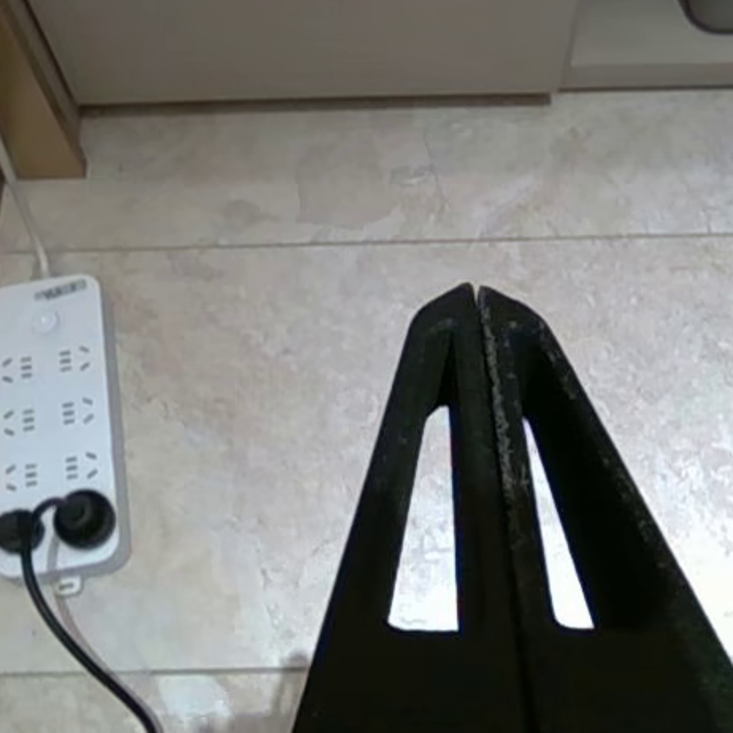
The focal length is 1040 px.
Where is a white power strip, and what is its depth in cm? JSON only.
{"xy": [51, 410], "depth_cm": 74.5}
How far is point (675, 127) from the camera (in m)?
0.87
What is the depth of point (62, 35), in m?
0.78
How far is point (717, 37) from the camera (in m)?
0.86
